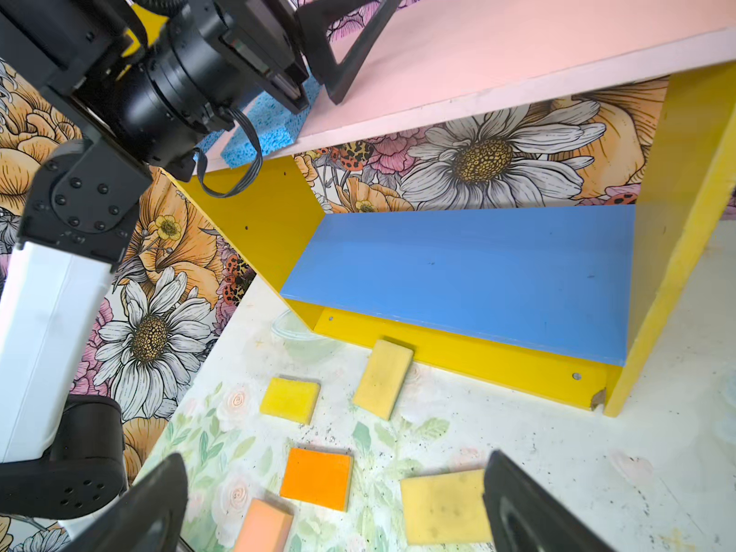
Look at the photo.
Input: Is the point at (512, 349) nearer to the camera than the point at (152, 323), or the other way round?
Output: the point at (512, 349)
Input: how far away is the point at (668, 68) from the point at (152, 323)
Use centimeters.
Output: 85.9 centimeters
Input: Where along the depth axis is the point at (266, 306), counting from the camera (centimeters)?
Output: 78.5 centimeters
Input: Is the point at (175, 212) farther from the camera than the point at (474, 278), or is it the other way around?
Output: the point at (175, 212)
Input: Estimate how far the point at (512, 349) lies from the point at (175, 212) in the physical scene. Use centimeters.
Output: 77.8 centimeters
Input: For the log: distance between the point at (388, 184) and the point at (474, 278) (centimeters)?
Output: 36.0 centimeters
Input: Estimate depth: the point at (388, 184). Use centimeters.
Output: 71.9 centimeters
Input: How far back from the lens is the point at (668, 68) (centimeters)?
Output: 15.1 centimeters
